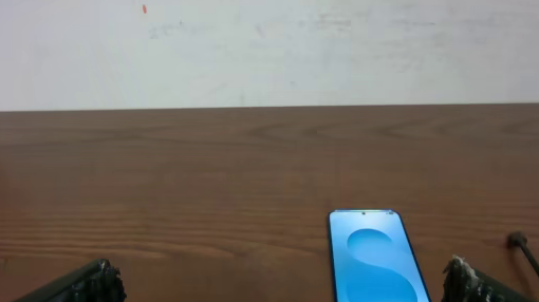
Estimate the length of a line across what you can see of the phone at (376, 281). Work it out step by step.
Physical size ~ 7.5 cm
Endpoints: (335, 286), (421, 277)
Size in the image = sqrt((421 - 335)**2 + (286 - 277)**2) = 86 px
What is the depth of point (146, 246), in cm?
33.5
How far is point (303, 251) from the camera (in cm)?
32.6
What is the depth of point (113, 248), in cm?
33.3
